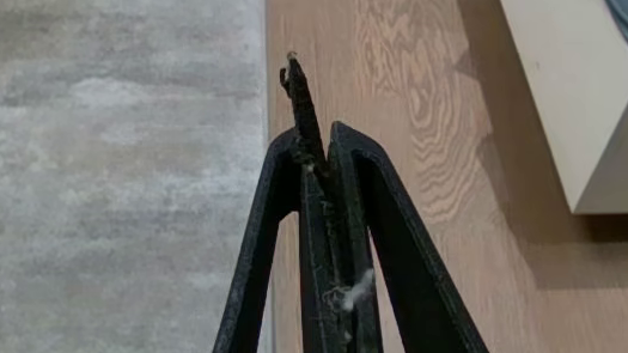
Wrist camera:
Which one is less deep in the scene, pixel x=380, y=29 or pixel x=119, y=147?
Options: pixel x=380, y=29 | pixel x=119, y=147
pixel x=119, y=147
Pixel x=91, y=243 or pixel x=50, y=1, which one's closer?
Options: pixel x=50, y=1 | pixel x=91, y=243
pixel x=91, y=243
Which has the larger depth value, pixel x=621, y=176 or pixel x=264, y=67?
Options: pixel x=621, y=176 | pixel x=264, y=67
pixel x=264, y=67
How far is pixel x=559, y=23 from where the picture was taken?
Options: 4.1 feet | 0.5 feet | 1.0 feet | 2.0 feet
4.1 feet
